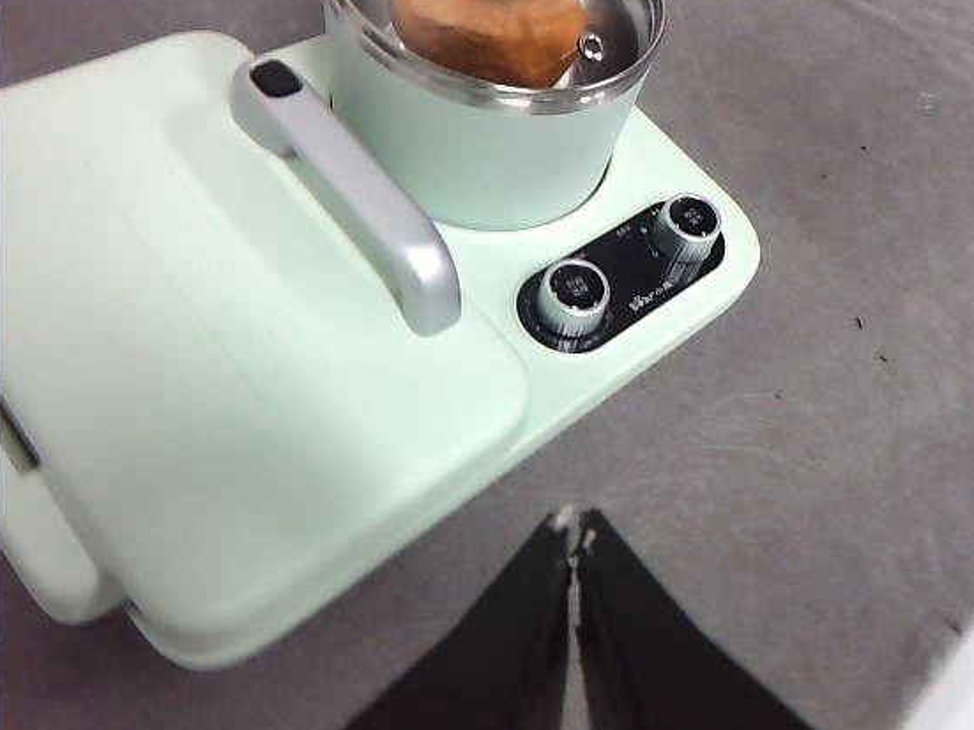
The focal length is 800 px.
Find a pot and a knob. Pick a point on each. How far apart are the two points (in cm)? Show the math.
Pot: pixel (487, 154), depth ≈ 35.6 cm
Knob: pixel (573, 292), depth ≈ 37.9 cm
Offset across the image ≈ 7.1 cm
Depth offset = 37.9 - 35.6 = 2.3 cm
Total distance = sqrt(offset across the image^2 + depth offset^2) = sqrt(7.1^2 + 2.3^2) = 7.5 cm
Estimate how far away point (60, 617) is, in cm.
27.7
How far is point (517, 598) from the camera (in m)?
0.093
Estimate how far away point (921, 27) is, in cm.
71.1
